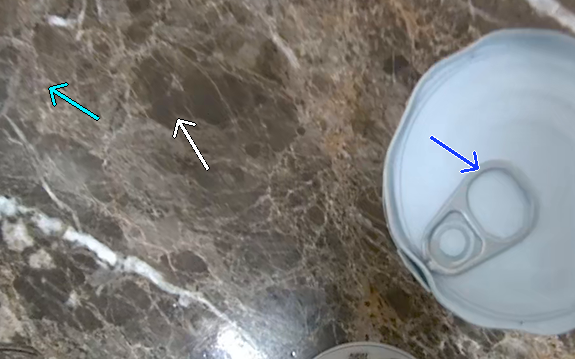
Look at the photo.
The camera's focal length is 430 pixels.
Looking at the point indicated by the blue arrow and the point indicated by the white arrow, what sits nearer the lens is the point indicated by the blue arrow.
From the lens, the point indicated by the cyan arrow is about 20.5 centimetres away.
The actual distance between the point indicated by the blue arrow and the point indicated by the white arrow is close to 12.7 centimetres.
